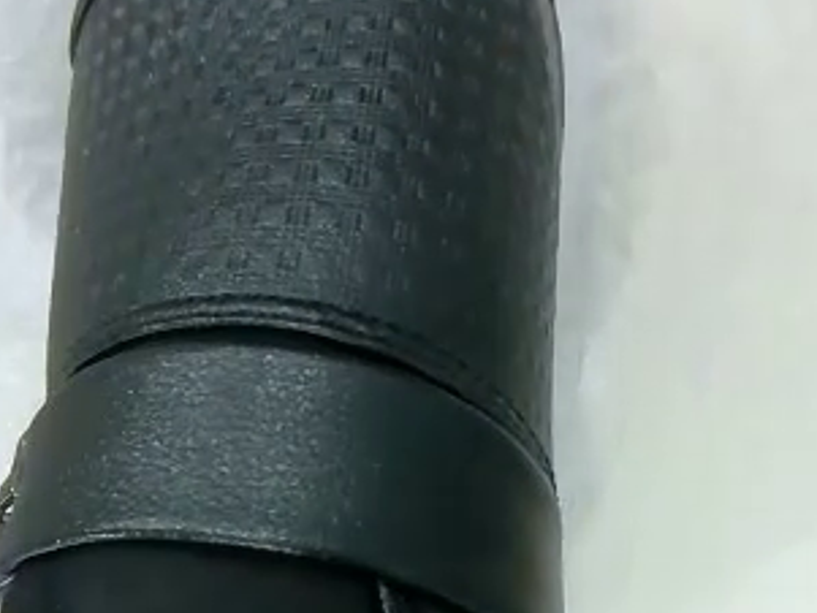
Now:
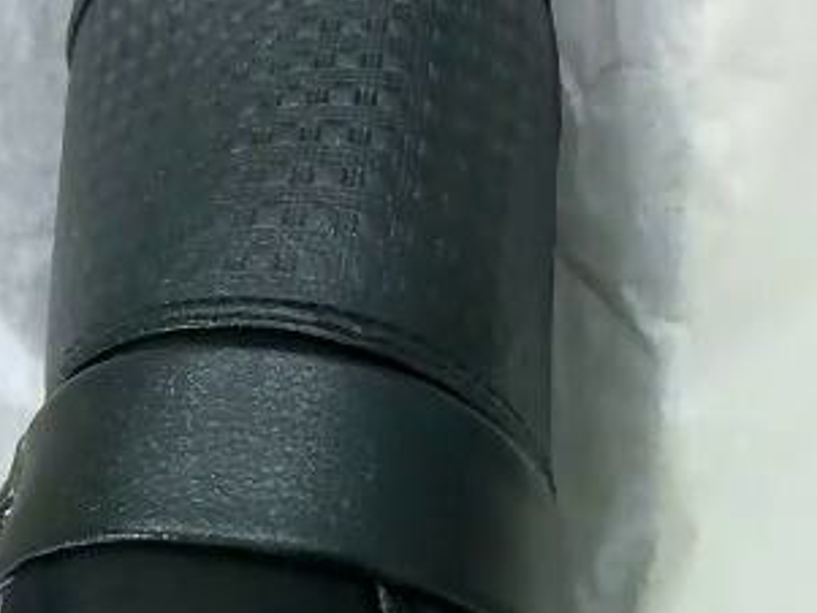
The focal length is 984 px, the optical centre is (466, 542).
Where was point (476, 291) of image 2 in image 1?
on the gripper
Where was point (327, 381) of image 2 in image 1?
[329, 379]
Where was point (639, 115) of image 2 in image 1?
[560, 185]
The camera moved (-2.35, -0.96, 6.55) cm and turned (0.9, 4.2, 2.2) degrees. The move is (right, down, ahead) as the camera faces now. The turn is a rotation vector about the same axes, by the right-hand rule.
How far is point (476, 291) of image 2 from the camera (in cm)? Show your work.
Same point in image 1: it moves with the camera, so can't triangulate
Depth by eye ≈ 10.6 cm
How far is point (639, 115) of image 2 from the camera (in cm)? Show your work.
Same point in image 1: (560, 185)
Lens distortion: too large to triangulate
Depth by eye ≈ 13.6 cm
